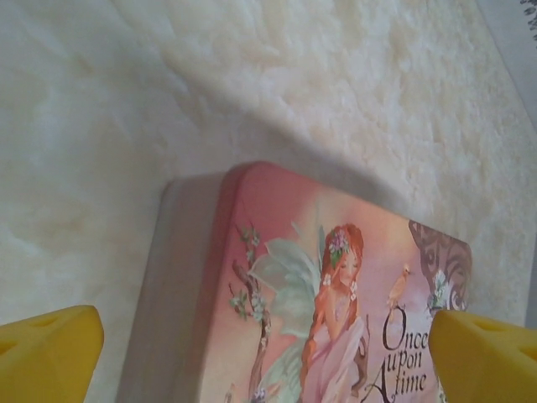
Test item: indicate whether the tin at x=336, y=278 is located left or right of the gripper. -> right
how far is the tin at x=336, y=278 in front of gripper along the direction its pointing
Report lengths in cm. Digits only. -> 6.5
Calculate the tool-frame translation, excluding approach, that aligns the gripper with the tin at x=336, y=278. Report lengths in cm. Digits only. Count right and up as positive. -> [3.6, -3.5]
